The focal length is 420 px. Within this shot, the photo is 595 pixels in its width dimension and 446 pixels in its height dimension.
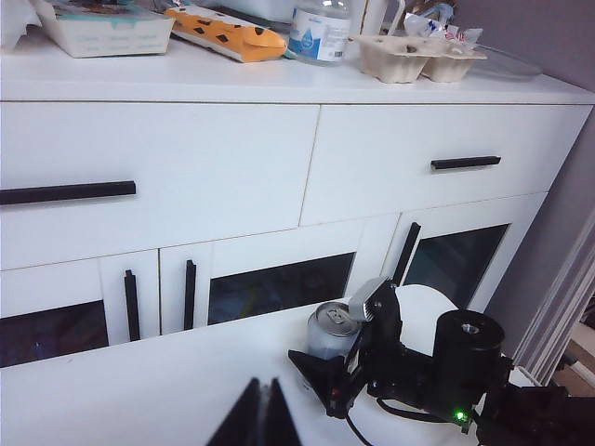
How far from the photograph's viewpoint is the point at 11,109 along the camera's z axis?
0.39 metres

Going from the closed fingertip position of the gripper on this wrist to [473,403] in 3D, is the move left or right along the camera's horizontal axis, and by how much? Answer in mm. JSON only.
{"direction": "right", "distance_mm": 169}

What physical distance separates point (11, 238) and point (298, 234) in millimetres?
360

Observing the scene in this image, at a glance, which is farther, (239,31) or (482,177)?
(482,177)

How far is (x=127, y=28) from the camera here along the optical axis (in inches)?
18.43

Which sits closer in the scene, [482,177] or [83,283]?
[83,283]

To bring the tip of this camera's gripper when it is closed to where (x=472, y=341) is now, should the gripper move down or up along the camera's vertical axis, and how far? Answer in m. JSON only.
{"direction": "down", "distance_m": 0.070}

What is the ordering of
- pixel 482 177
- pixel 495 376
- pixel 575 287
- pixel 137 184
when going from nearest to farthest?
pixel 495 376 < pixel 137 184 < pixel 482 177 < pixel 575 287

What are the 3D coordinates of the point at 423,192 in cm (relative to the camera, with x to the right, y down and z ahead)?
(20.2, -5.4, 72.3)

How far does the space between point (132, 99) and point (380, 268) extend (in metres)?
0.53

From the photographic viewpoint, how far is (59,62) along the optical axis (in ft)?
1.43

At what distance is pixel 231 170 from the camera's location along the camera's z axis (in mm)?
529

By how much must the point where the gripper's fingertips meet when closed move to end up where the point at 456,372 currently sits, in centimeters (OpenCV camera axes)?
(15.1, 10.1, 30.3)

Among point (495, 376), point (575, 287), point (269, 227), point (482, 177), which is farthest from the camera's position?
point (575, 287)

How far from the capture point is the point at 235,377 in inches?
21.23

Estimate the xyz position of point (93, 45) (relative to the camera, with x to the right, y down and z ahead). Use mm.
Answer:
(-229, -194, 459)

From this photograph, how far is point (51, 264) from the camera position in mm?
493

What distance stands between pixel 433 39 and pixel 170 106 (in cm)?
45.2

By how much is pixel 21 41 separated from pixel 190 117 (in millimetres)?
210

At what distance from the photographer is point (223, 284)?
2.089 ft

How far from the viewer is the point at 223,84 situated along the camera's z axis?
46.9cm

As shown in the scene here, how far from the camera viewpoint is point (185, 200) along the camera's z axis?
524 millimetres

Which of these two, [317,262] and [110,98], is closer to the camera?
[110,98]

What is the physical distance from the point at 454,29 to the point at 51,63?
708mm

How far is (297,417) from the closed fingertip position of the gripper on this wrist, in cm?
45.5

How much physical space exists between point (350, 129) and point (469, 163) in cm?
25.4

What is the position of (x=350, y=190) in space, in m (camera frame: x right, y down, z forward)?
(0.068, -0.052, 0.641)
